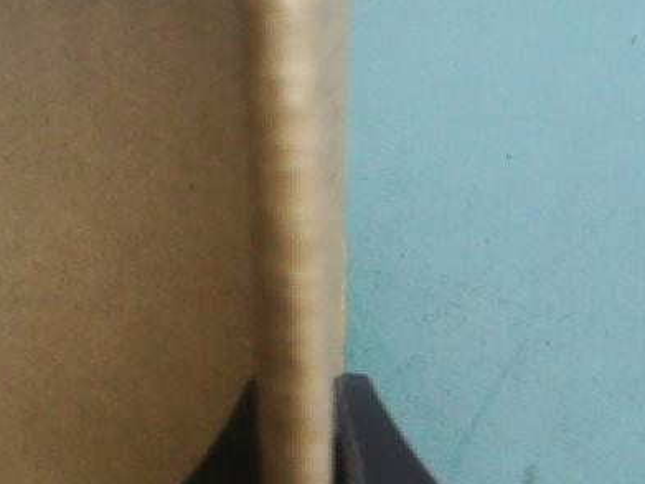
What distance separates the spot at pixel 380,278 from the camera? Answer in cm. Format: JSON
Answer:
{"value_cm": 38.0}
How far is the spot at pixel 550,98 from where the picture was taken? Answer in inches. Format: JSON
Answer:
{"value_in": 15.7}
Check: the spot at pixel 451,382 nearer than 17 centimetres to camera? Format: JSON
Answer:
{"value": false}
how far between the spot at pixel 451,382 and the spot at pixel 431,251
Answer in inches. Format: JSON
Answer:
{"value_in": 2.4}
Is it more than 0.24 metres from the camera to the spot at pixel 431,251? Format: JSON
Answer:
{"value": true}
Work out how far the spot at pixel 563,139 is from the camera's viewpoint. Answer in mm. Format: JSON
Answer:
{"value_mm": 395}
